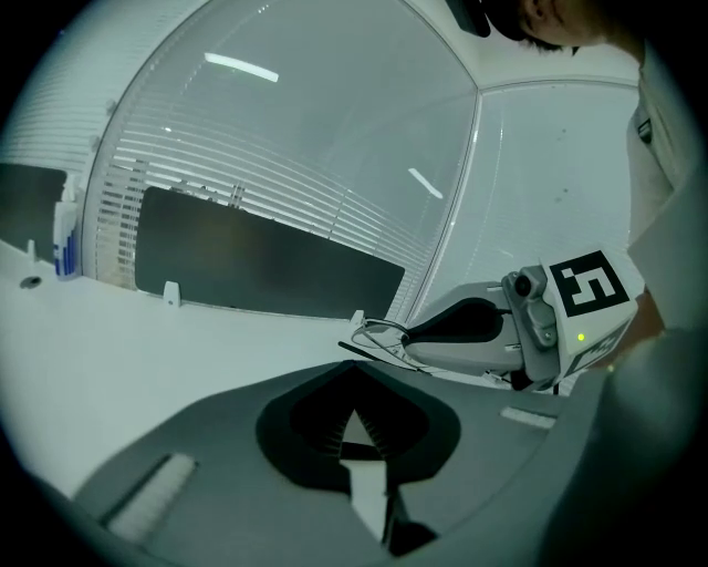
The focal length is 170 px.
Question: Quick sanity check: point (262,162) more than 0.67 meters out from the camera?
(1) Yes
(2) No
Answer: (2)

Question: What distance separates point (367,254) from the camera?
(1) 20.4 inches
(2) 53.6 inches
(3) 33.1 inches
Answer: (1)

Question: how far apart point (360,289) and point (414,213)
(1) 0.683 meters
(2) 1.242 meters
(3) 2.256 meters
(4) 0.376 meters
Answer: (4)

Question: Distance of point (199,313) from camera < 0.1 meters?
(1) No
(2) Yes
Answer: (1)

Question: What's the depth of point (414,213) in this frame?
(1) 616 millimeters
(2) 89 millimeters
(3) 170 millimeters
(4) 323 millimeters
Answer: (1)

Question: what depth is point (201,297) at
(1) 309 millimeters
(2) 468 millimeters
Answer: (1)

